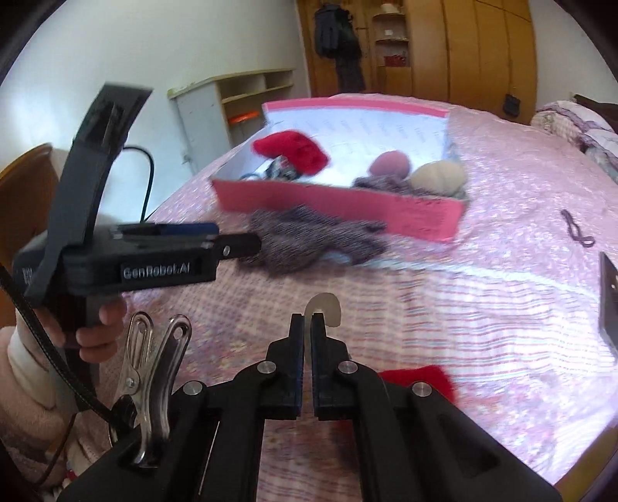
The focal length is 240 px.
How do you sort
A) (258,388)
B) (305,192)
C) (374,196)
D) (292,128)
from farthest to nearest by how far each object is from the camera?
1. (292,128)
2. (305,192)
3. (374,196)
4. (258,388)

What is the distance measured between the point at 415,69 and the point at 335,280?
292.3 cm

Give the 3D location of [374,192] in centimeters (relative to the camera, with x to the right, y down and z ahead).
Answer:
(5.6, -5.5, 19.0)

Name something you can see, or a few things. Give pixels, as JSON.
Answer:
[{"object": "pale hook", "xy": [328, 305]}]

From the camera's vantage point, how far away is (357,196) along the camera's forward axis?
19.9 cm

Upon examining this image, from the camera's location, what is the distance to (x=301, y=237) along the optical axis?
19.8 centimetres

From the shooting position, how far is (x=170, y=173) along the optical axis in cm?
128.0

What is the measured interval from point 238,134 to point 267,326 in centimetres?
172.7

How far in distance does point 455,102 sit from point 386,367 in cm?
303.8

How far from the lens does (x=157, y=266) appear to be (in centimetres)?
10.0

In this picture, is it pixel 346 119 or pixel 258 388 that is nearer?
pixel 258 388

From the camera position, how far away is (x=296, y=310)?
18.4 centimetres

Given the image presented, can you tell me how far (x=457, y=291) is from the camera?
16.5cm

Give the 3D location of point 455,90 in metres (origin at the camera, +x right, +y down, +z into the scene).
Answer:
(1.670, -1.905, 1.792)

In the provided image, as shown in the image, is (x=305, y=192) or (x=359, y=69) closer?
(x=305, y=192)

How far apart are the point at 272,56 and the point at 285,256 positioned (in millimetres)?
2780

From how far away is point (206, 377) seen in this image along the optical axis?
0.512ft

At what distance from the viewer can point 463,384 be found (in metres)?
0.116
